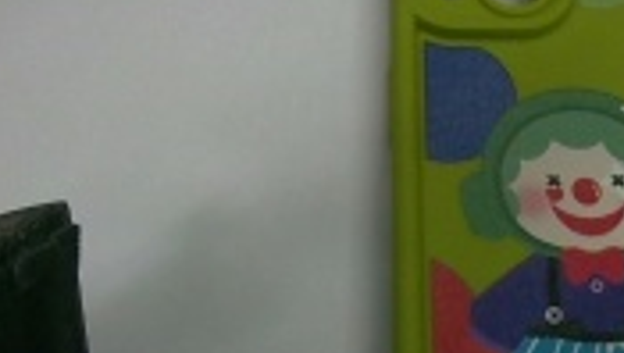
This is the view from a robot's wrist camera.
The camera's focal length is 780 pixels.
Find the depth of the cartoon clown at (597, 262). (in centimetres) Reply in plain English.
In camera coordinates, the cartoon clown at (597, 262) has a depth of 14.3 cm.
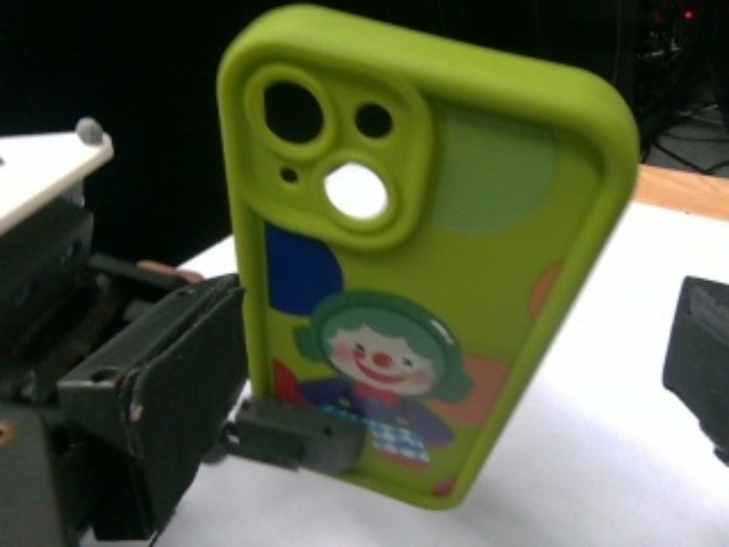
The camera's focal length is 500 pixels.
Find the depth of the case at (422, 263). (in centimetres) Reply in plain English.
In camera coordinates, the case at (422, 263) has a depth of 10.5 cm.
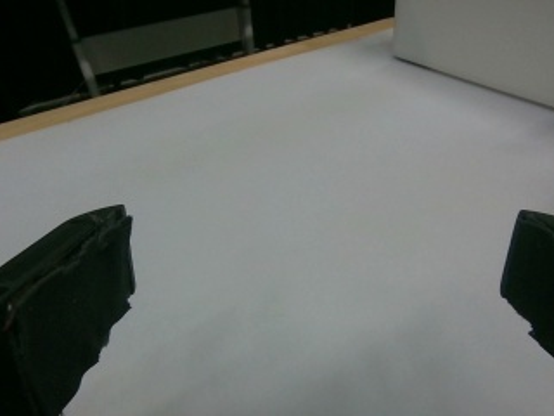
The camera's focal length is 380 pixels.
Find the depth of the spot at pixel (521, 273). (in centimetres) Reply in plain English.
In camera coordinates, the spot at pixel (521, 273) has a depth of 7.3 cm.
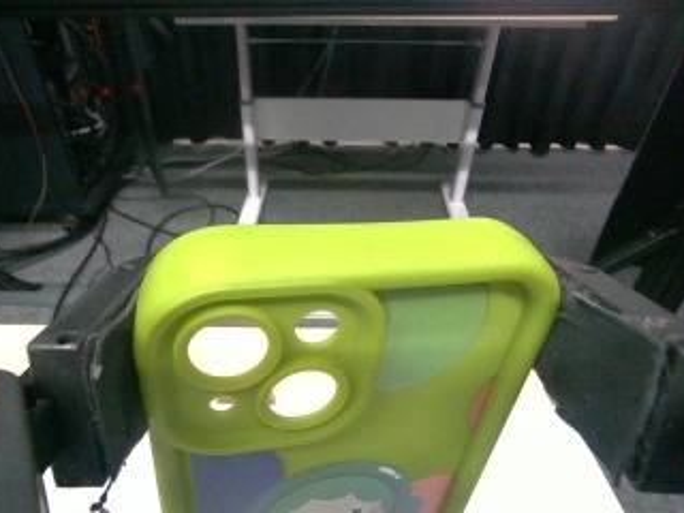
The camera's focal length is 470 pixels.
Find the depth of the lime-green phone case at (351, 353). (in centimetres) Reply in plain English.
In camera coordinates, the lime-green phone case at (351, 353) has a depth of 7.9 cm.
